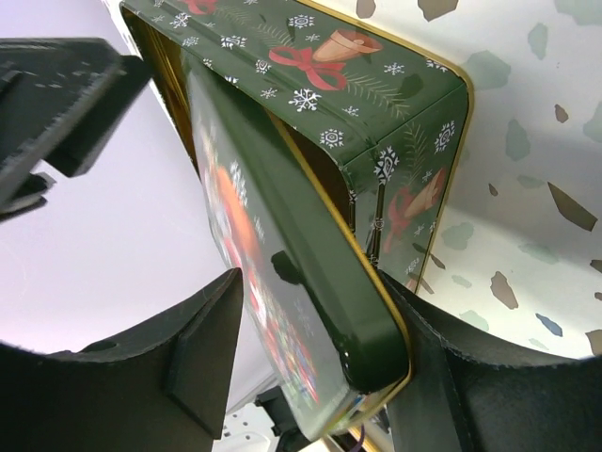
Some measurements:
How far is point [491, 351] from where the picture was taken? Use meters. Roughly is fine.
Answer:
Roughly 0.06 meters
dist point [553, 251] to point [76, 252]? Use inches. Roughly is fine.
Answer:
Roughly 24 inches
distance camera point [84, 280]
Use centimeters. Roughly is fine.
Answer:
Roughly 58 centimeters
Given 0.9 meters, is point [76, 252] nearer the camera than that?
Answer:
Yes
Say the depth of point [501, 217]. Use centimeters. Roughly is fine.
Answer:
Roughly 14 centimeters
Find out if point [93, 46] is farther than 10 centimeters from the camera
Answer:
Yes
